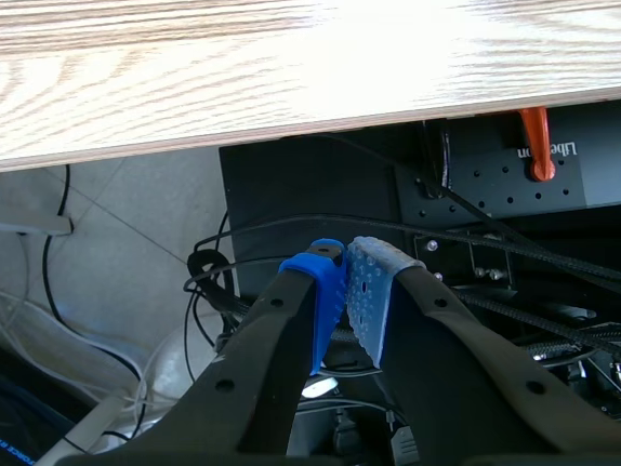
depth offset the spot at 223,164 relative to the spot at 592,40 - 189 millimeters
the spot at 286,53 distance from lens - 163 millimeters
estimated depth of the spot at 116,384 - 746 millimeters
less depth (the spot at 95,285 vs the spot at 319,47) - the spot at 319,47
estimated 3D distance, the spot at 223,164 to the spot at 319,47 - 220 millimeters
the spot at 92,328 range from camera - 744 millimeters
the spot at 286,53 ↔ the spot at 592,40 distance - 132 millimeters
